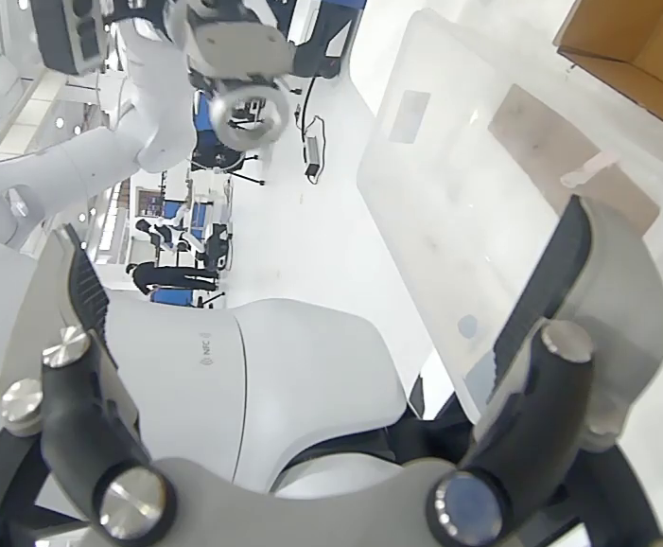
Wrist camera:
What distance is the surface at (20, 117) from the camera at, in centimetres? About 494.6 centimetres from the camera.
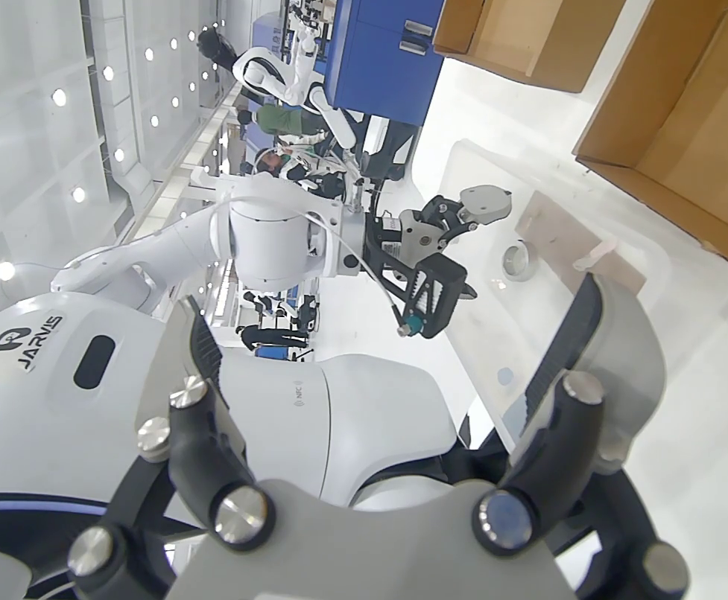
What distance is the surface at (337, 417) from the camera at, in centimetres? About 47.6 centimetres from the camera.
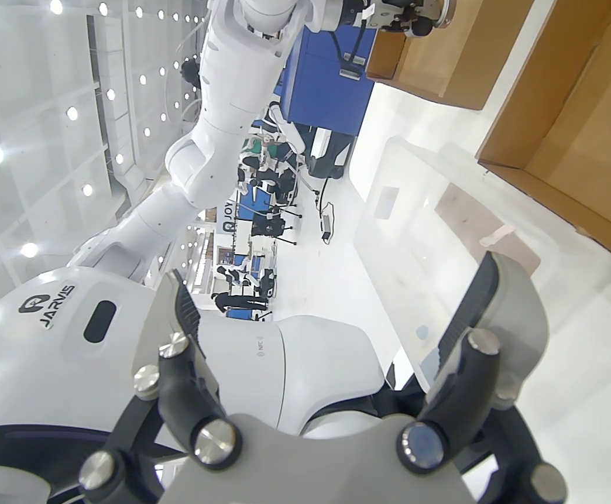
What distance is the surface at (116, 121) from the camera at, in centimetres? About 474.0 centimetres from the camera.
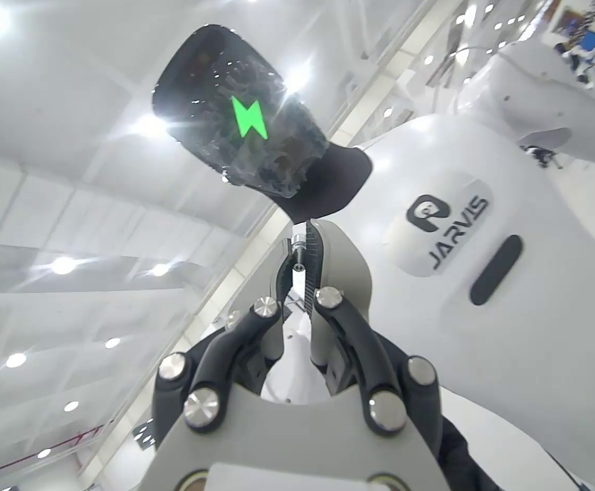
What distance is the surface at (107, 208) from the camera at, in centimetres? About 352.7 centimetres from the camera.
